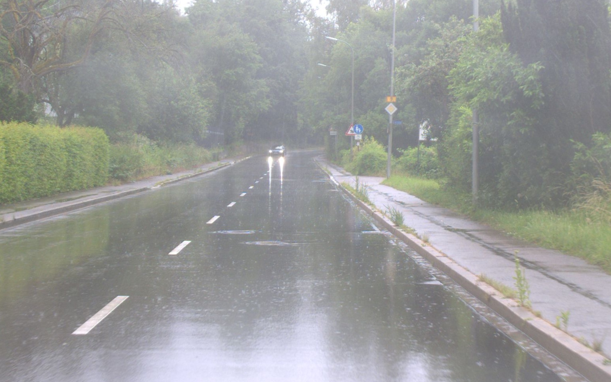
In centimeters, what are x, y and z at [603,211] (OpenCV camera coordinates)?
(514, 35, 2348)

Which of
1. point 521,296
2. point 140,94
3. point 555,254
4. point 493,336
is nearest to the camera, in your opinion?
point 521,296

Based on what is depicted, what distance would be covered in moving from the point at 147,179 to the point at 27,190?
22.4 meters

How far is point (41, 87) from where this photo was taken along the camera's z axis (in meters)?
59.8

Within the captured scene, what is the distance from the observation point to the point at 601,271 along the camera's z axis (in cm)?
1699

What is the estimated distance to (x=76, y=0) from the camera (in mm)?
60390

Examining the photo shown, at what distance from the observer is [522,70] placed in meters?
25.9

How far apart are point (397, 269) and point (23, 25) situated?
19.2 metres

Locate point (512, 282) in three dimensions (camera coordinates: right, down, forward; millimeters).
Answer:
(2238, 984, 14761)

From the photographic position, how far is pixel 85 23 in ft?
217

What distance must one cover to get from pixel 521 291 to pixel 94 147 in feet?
111

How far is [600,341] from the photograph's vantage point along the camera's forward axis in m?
10.2

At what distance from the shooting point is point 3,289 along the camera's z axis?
108ft

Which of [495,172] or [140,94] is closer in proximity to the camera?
[495,172]

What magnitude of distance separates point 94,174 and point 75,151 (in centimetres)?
443

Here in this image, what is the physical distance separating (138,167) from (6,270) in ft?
84.1

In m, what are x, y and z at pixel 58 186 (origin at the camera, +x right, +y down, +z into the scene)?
(-7.29, -0.13, 40.04)

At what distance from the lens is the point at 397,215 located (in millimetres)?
30208

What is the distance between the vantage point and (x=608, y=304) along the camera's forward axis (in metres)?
13.1

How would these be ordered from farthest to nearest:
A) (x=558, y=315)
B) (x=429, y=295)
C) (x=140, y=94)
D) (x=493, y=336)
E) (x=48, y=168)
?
(x=140, y=94)
(x=429, y=295)
(x=48, y=168)
(x=493, y=336)
(x=558, y=315)

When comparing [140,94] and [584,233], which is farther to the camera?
[140,94]

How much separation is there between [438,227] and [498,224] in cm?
143

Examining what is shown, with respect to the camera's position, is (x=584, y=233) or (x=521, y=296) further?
(x=584, y=233)
